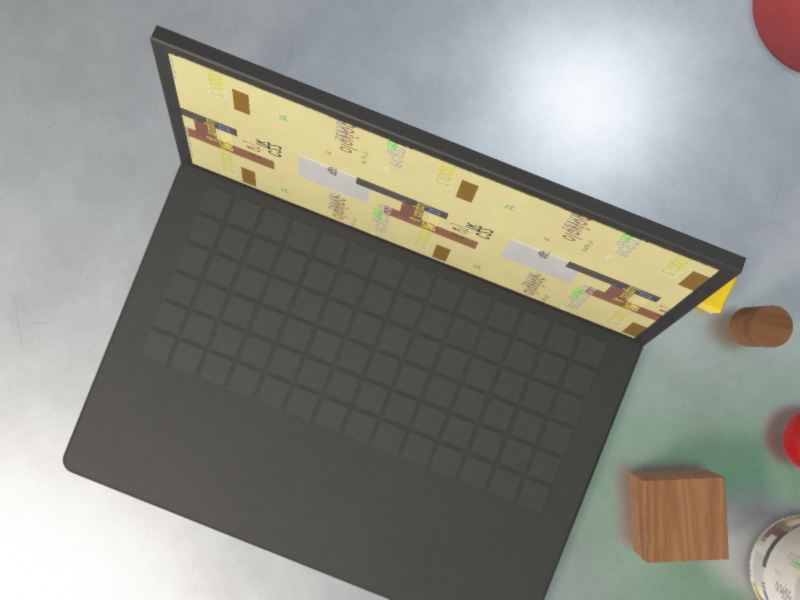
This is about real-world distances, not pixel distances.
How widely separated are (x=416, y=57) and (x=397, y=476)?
0.856 feet

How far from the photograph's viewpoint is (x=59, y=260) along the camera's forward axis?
0.85 meters

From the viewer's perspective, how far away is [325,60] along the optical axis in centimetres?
85.5

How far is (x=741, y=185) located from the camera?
85.3cm

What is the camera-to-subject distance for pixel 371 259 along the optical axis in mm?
839

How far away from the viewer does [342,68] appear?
0.85m

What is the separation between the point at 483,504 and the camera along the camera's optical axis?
2.743 feet

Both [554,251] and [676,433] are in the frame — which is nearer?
[554,251]

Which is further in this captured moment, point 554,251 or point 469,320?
point 469,320

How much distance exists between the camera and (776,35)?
85.1 cm

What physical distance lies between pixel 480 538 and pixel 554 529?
0.150ft

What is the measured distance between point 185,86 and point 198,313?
0.18 metres

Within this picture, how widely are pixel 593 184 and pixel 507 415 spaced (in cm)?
15.4

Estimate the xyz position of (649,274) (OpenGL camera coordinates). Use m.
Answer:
(0.129, 0.013, -0.709)

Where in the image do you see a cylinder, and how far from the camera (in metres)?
(761, 326), 0.797 metres

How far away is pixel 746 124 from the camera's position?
2.801 ft

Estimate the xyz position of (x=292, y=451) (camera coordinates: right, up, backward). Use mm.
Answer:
(-66, -93, -837)
